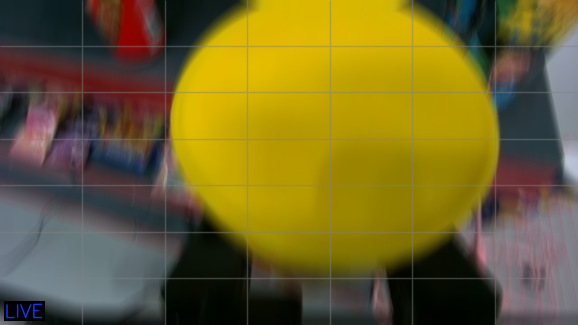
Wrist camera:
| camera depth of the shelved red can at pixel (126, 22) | 30cm |
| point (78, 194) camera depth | 119cm |
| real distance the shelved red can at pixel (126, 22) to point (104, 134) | 59cm |
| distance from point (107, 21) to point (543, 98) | 47cm |
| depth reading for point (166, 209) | 115cm |
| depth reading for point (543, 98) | 33cm |
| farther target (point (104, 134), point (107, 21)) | Point (104, 134) |
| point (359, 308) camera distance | 105cm |
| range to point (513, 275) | 108cm |
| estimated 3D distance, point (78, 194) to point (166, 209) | 37cm |
